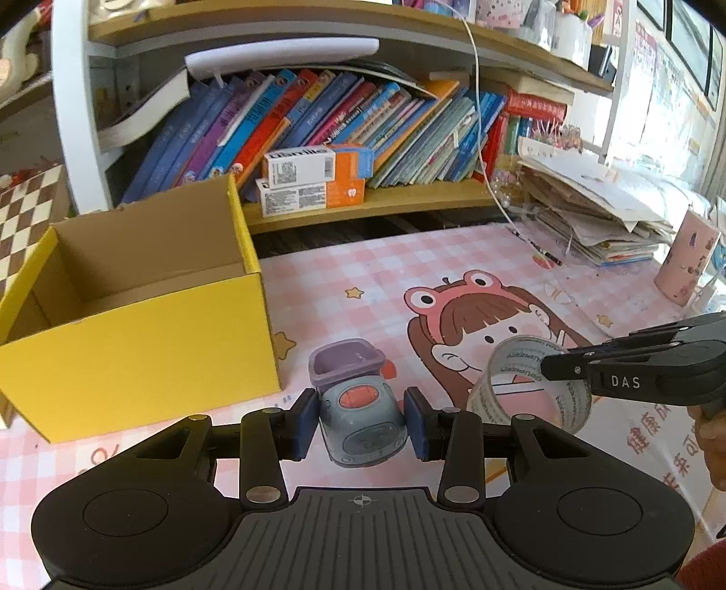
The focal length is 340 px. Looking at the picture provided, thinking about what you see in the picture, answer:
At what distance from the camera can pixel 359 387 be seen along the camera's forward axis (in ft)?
0.453

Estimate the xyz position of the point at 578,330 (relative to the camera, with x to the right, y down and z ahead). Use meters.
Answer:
(0.258, 0.021, 0.350)

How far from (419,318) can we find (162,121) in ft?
1.365

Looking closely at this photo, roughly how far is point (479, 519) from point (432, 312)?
31.4cm

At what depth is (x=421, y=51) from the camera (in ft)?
1.701

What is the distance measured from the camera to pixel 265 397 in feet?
0.864

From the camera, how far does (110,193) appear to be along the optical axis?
0.291 metres

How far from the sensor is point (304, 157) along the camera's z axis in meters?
0.390

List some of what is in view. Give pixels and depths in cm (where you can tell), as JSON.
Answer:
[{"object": "pink cup", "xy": [685, 268]}, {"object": "purple bin", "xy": [346, 363], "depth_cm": 15.0}, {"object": "open yellow cardboard box", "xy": [136, 336], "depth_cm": 17.6}]

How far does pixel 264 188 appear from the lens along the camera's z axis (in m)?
0.399

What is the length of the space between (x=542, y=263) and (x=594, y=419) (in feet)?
0.902

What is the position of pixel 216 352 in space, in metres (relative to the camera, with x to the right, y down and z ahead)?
(-0.099, 0.026, 0.212)

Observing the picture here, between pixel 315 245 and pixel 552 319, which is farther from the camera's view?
pixel 315 245

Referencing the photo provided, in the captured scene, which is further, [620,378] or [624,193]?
[624,193]

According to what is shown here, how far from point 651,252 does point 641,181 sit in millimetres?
823

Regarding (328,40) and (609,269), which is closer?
(328,40)

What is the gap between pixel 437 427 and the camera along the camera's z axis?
0.333 ft

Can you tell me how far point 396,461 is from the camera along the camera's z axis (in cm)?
22.9
